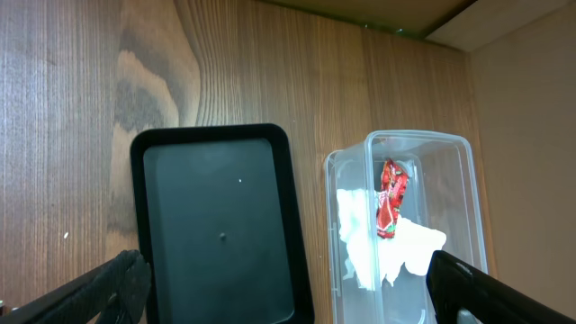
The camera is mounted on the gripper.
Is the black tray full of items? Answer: No, it looks empty.
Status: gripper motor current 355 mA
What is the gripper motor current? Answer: The gripper motor current is 355 mA.
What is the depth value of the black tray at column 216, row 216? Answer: 373 mm
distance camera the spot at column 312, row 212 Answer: 425 mm
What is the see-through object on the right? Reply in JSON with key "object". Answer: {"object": "clear plastic bin"}
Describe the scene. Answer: A black tray and a clear plastic bin sit side by side on a brown wood-grain surface. The bin holds a crumpled white item and a small red wrapper, while the tray looks empty. Dark gripper fingers show at the bottom corners.
